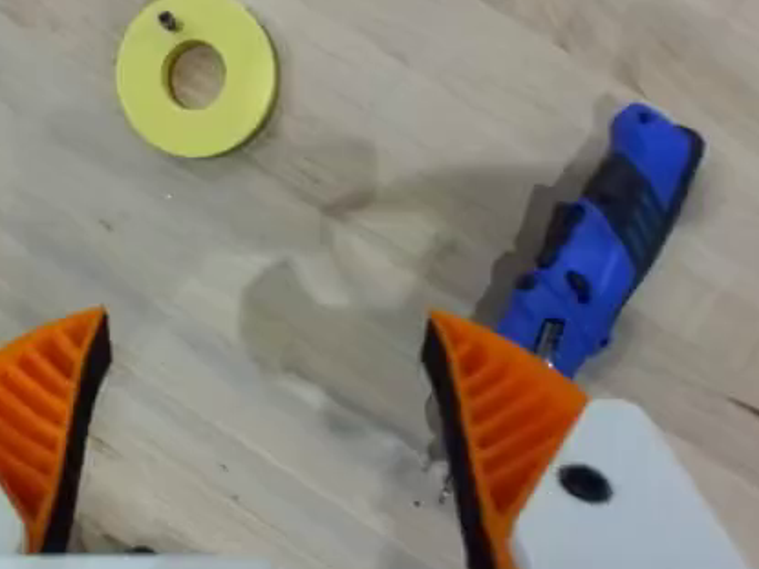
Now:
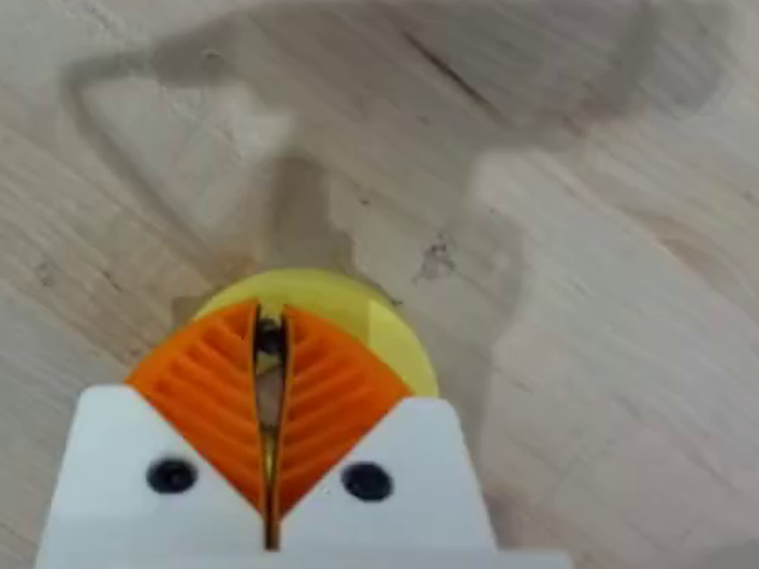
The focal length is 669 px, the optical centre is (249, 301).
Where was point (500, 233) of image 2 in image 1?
out of view
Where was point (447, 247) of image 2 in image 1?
out of view
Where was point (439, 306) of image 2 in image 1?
[278, 11]
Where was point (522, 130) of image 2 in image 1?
out of view
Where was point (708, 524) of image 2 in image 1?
[480, 140]
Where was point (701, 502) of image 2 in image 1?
[471, 124]
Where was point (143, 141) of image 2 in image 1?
out of view
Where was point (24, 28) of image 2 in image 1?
out of view
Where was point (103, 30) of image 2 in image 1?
out of view
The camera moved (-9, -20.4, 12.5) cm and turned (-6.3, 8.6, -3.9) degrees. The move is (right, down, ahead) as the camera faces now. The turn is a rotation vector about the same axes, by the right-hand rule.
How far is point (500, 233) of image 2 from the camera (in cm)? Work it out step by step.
In image 1: out of view, so can't triangulate
Depth by eye ≈ 21.9 cm
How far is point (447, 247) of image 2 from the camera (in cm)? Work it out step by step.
In image 1: out of view, so can't triangulate
Depth by eye ≈ 22.1 cm
